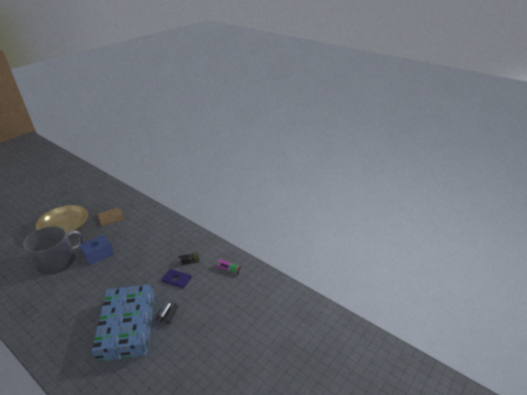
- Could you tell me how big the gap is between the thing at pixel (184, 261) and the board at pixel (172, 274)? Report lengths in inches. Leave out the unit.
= 0.9
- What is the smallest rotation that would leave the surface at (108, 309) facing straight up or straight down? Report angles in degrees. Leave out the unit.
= 0
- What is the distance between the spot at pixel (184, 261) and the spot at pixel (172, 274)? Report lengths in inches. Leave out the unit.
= 1.8
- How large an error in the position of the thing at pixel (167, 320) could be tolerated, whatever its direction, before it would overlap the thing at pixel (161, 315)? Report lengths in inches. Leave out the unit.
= 0.3
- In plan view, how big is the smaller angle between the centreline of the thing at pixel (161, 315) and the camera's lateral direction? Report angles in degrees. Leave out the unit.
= 73
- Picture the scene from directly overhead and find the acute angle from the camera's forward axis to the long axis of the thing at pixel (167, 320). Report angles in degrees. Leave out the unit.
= 13
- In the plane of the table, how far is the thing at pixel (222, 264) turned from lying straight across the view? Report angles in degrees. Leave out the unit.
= 24
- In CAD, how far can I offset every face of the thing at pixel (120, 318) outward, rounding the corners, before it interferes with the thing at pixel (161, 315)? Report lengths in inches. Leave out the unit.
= 0.4
